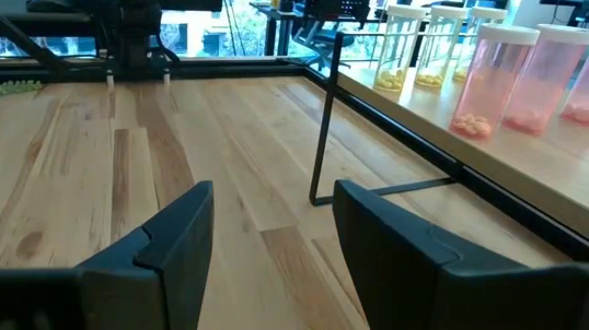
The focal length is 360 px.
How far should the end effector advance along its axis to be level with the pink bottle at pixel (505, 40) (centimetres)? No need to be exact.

I'd say 9 centimetres.

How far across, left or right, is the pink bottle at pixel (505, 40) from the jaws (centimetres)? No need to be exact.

My estimate is 12 centimetres to the right.

